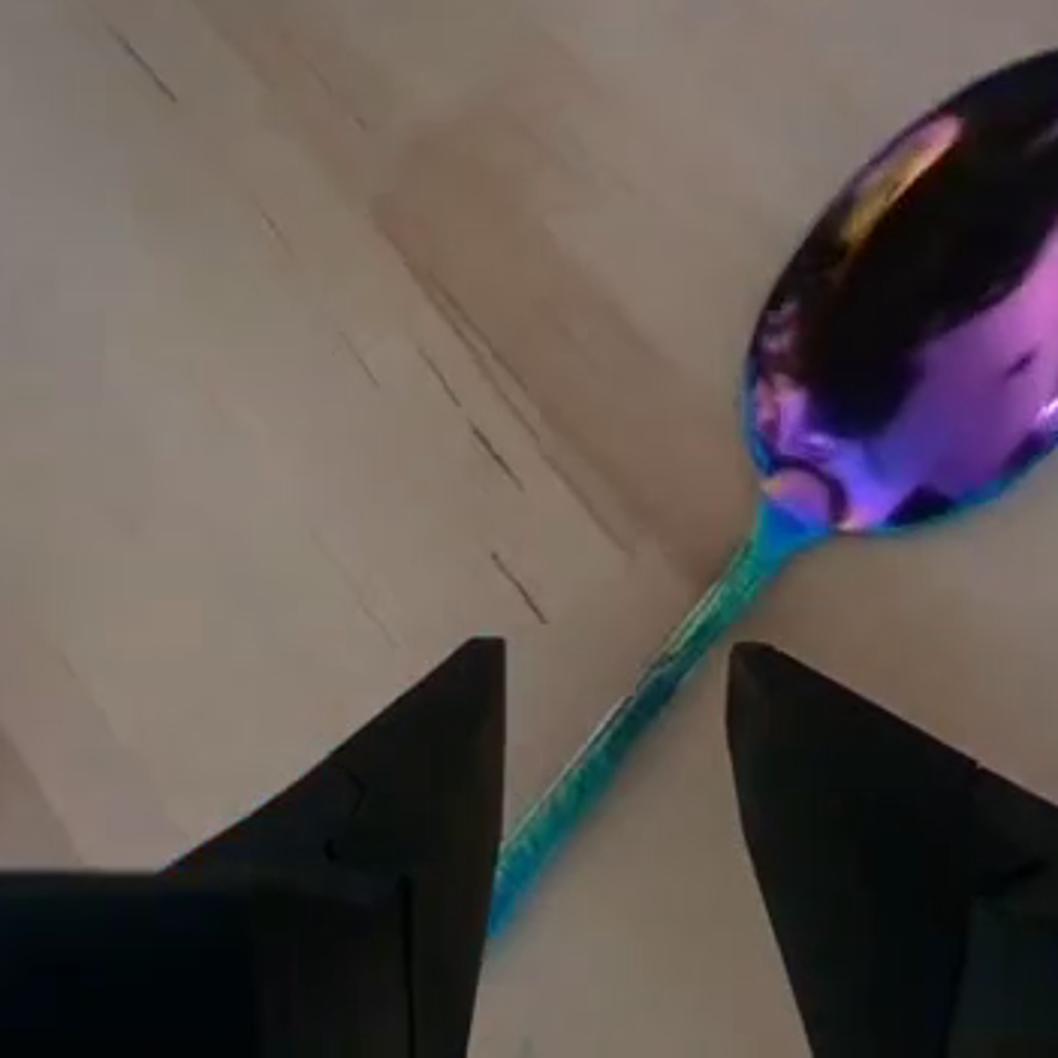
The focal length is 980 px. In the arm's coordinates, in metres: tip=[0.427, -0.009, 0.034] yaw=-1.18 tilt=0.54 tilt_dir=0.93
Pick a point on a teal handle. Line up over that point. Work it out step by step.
Teal handle: at (785, 535)
Where the gripper would land: (686, 682)
Gap right in the image ≈ 0.015 m
Gap up in the image ≈ 0.021 m
Image right, in the arm's axes = (cos(yaw), sin(yaw)) = (cos(-1.18), sin(-1.18)) = (0.381, -0.925)
Image up, in the arm's axes = (-sin(yaw), cos(yaw)) = (0.925, 0.381)
Move = gap right × image right + gap up × image up = 0.015 × (0.381, -0.925) + 0.021 × (0.925, 0.381) = (0.025, -0.006) m
New position = tip + move = (0.427, -0.009) + (0.025, -0.006) = (0.452, -0.015) m
Distance to move = √(0.025² + (-0.006)²) = 0.026 m
Lined up before moving (within 0.02 m)? 0.026 ≥ 0.02, so no
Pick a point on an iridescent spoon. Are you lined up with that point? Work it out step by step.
Iridescent spoon: at (972, 278)
Where the gripper would land: (686, 682)
Gap right in the image ≈ 0.039 m
Gap up in the image ≈ 0.047 m
Image right, in the arm's axes = (cos(yaw), sin(yaw)) = (cos(-1.18), sin(-1.18)) = (0.381, -0.925)
Image up, in the arm's axes = (-sin(yaw), cos(yaw)) = (0.925, 0.381)
Move = gap right × image right + gap up × image up = 0.039 × (0.381, -0.925) + 0.047 × (0.925, 0.381) = (0.058, -0.018) m
New position = tip + move = (0.427, -0.009) + (0.058, -0.018) = (0.485, -0.027) m
Distance to move = √(0.058² + (-0.018)²) = 0.061 m
Lined up (within 0.02 m)? 0.061 ≥ 0.02, so no
